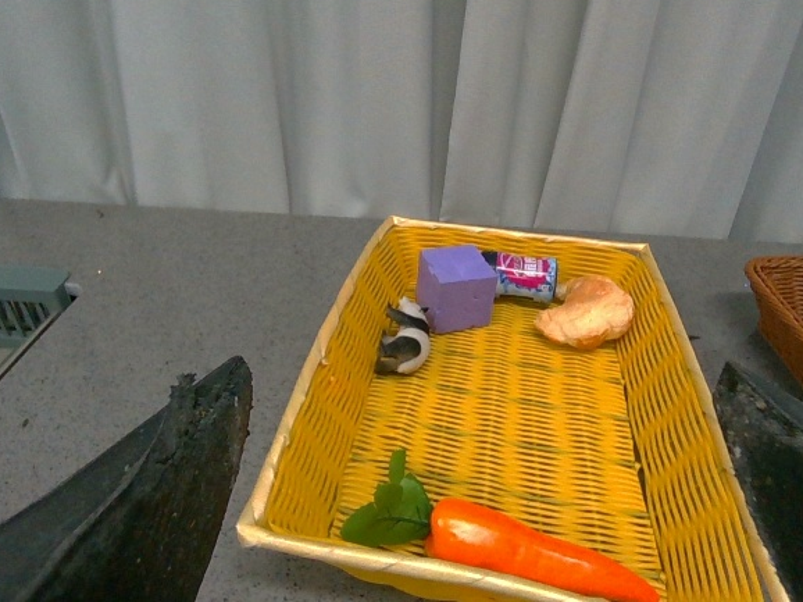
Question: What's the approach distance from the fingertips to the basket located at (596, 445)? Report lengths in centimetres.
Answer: Approximately 23 centimetres.

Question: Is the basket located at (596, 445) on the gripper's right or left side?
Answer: Right.

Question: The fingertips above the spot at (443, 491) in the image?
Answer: Yes.

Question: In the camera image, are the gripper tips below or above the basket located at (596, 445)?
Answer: Above.

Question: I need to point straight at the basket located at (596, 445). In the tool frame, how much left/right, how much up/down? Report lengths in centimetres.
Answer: Right: 12 centimetres, then down: 26 centimetres.

